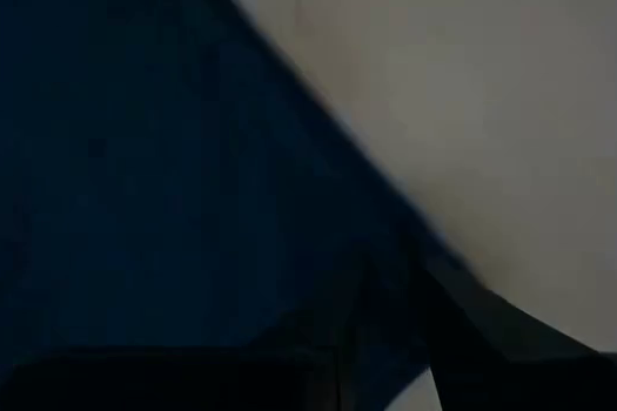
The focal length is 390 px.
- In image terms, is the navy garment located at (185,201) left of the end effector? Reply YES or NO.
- YES
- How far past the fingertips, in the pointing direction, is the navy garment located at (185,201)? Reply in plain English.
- Ignoring sideways offset, the navy garment located at (185,201) is ahead of the fingertips along the approach axis by 2.6 centimeters.
